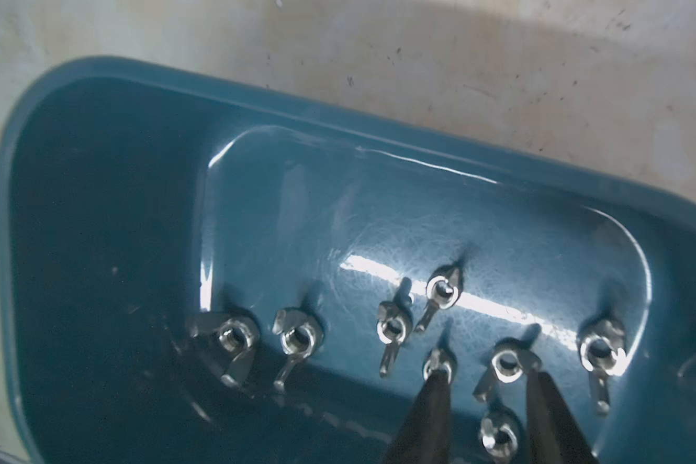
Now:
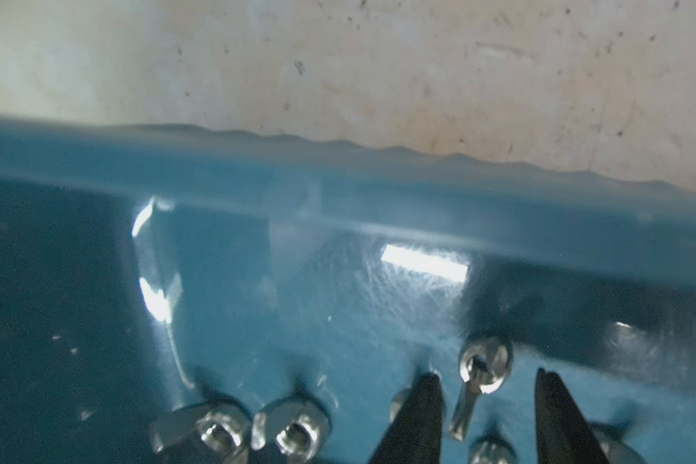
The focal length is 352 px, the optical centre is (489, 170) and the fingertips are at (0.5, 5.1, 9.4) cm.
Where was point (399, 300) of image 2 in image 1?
[391, 243]
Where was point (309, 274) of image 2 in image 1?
[329, 216]
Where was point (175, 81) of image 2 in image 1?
[260, 75]
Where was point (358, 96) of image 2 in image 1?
[385, 104]
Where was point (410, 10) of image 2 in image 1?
[426, 60]
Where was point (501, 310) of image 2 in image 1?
[460, 248]
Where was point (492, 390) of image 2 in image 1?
[447, 307]
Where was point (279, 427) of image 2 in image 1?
[289, 328]
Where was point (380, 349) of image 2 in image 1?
[371, 277]
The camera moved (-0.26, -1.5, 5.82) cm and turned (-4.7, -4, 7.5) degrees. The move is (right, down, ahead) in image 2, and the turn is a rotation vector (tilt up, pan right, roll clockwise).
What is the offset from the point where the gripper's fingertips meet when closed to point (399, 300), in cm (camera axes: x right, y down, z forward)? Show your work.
Match in image 1: (391, 243)
Lens distortion: small
Without the rotation = (391, 243) rotated by (4.7, 4, -7.5) degrees = (426, 223)
Shift in y = 223 - 300 = -77 px
Pixels from centre = 223 - 170 = 53 px
Depth = (focal length × move down - pixels from centre × move ahead) / shift = (352 × (-1.5) - 53 × 5.82) / (-77) = (-528 - 308.46) / (-77) = -836.46 / (-77) = 10.9 cm
Right of the camera ≈ -2.8 cm
Down from the camera ≈ 3.7 cm
Offset = (right, down, depth) - fingertips = (-2.8, 3.7, 10.9) - (0.5, 5.1, 9.4) = (-3.3, -1.4, 1.5) cm
Between the fingers? no
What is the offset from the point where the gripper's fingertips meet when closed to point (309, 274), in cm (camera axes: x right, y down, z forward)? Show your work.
Match in image 1: (329, 216)
Lens distortion: small
Without the rotation = (329, 216) rotated by (4.7, 4, -7.5) degrees = (364, 204)
Shift in y = 204 - 274 = -70 px
Pixels from centre = 204 - 170 = 34 px
Depth = (focal length × move down - pixels from centre × move ahead) / shift = (352 × (-1.5) - 34 × 5.82) / (-70) = (-528 - 197.88) / (-70) = -725.88 / (-70) = 10.4 cm
Right of the camera ≈ -5.3 cm
Down from the camera ≈ 2.8 cm
Offset = (right, down, depth) - fingertips = (-5.3, 2.8, 10.4) - (0.5, 5.1, 9.4) = (-5.8, -2.3, 1.0) cm
Between the fingers? no
